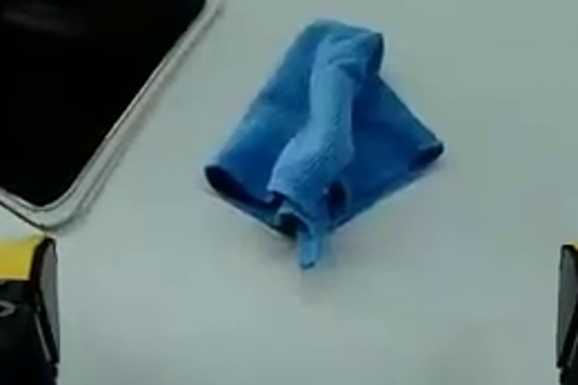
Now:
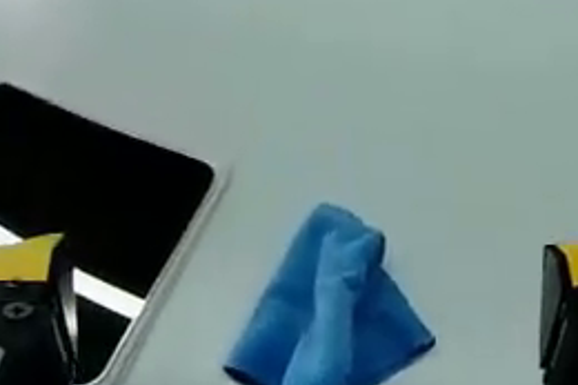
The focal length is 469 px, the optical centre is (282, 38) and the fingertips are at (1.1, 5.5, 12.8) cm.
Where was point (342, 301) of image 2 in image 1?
[341, 86]
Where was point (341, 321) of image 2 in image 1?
[340, 105]
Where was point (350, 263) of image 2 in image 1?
[348, 53]
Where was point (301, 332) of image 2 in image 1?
[294, 132]
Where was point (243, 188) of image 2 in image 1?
[236, 19]
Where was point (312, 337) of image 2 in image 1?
[307, 126]
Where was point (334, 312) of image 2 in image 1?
[332, 94]
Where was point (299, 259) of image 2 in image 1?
[293, 68]
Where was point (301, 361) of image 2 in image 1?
[295, 146]
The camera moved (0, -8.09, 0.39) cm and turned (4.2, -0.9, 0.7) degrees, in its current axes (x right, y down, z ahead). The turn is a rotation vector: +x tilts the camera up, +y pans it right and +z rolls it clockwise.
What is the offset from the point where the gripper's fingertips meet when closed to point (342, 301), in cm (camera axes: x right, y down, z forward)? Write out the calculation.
Same point in image 1: (341, 86)
Lens distortion: too large to triangulate
Depth ≈ 18.6 cm
Right of the camera ≈ 2.7 cm
Down from the camera ≈ 11.9 cm
From the fingertips = (right, down, depth) - fingertips = (2.7, 11.9, 18.6) - (1.1, 5.5, 12.8) = (1.6, 6.4, 5.8) cm
Would closing now pinch that exact spot? no
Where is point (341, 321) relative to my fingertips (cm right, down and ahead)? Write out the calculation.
Same point in image 1: (340, 105)
Lens distortion: too large to triangulate
Depth ≈ 17.6 cm
Right of the camera ≈ 2.6 cm
Down from the camera ≈ 12.3 cm
From the fingertips = (right, down, depth) - fingertips = (2.6, 12.3, 17.6) - (1.1, 5.5, 12.8) = (1.5, 6.8, 4.8) cm
Would closing now pinch that exact spot? no
